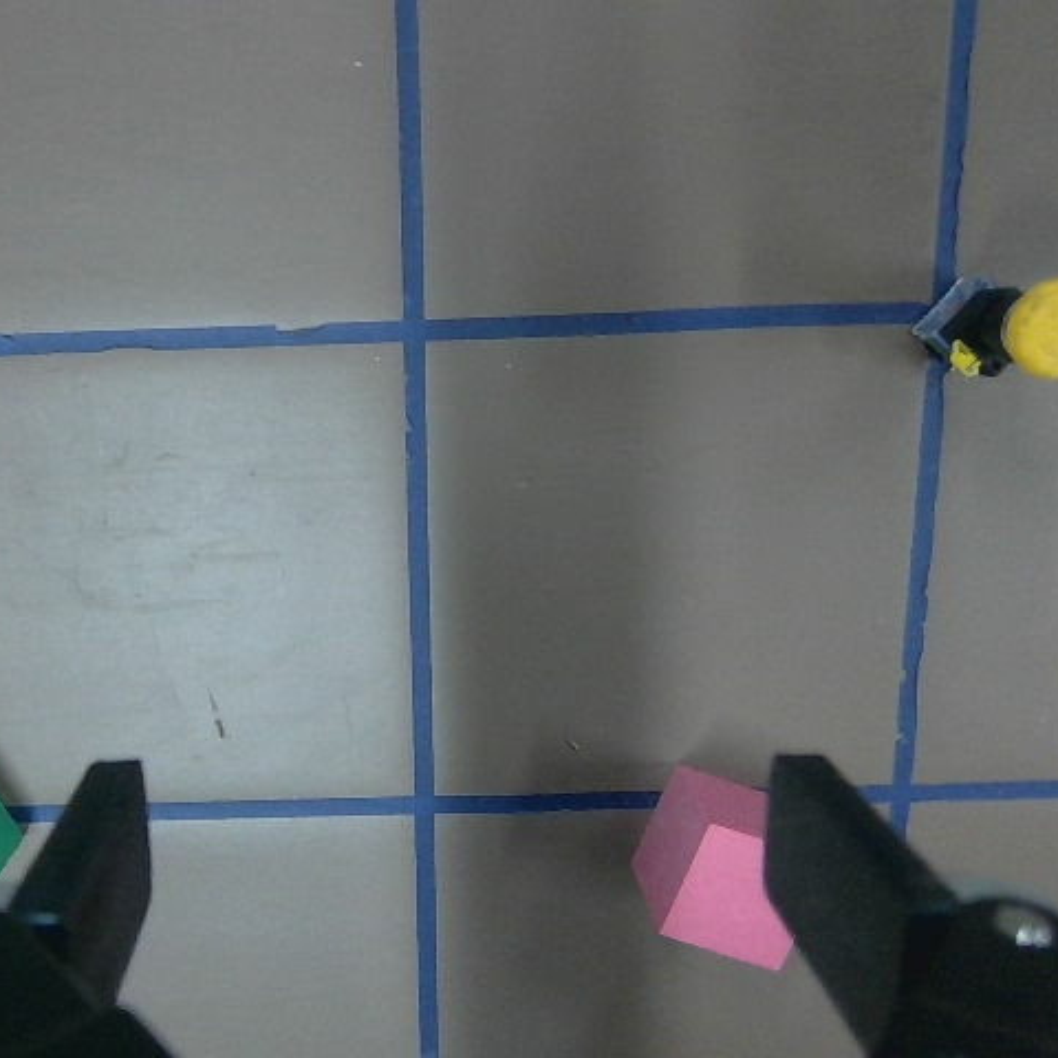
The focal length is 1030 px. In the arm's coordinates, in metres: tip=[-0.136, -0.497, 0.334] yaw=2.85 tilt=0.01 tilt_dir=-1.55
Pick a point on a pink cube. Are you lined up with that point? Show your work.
Pink cube: at (699, 865)
Spot straight below the gripper: (425, 472)
Offset right in the picture ≈ 0.120 m
Offset up in the picture ≈ -0.172 m
Picture right, in the arm's axes = (cos(yaw), sin(yaw)) = (cos(2.85), sin(2.85)) = (-0.958, 0.287)
Picture up, in the arm's axes = (-sin(yaw), cos(yaw)) = (-0.287, -0.958)
Move = offset right * picture right + offset up * picture up = 0.120 * (-0.958, 0.287) + (-0.172) * (-0.287, -0.958) = (-0.066, 0.199) m
New position = tip + move = (-0.136, -0.497) + (-0.066, 0.199) = (-0.202, -0.298) m
Length of the move = sqrt((-0.066)^2 + 0.199^2) = 0.210 m
Lined up (within 0.02 m)? 0.210 >= 0.02, so no
